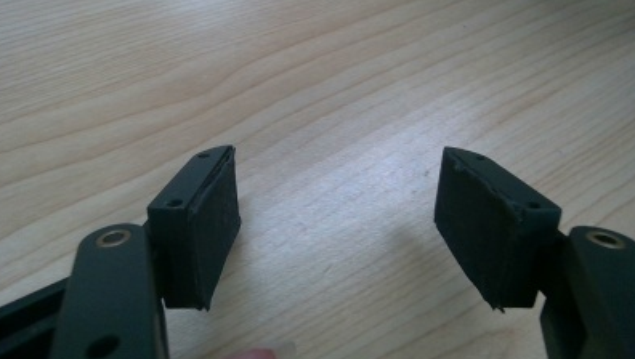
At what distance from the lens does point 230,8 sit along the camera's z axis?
0.155 metres

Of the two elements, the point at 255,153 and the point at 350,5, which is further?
the point at 350,5

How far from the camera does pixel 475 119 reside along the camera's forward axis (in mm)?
138

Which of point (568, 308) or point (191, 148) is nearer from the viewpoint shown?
point (568, 308)

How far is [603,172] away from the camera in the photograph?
13.2 cm

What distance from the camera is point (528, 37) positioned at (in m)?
0.162

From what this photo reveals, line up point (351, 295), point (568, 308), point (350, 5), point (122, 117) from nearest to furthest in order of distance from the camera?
point (568, 308), point (351, 295), point (122, 117), point (350, 5)

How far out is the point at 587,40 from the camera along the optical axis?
0.165 meters

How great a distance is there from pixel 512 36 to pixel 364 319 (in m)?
0.146

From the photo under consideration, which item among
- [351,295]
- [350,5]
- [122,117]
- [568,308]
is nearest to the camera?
[568,308]

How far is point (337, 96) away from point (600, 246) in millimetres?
97

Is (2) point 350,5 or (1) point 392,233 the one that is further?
(2) point 350,5

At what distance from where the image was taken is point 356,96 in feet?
0.454

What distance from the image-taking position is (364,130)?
5.17 inches

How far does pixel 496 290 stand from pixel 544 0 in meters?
0.173

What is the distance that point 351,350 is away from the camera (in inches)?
3.86

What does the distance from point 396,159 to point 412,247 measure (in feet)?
0.107

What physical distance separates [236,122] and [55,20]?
0.093m

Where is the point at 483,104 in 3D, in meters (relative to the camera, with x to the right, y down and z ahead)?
(0.068, -0.031, 0.142)

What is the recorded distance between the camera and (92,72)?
5.23 inches

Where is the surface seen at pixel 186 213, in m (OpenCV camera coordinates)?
(-0.025, 0.007, 0.067)

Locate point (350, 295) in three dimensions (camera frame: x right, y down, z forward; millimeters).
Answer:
(10, 35, 105)

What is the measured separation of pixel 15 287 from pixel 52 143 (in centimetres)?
4.8
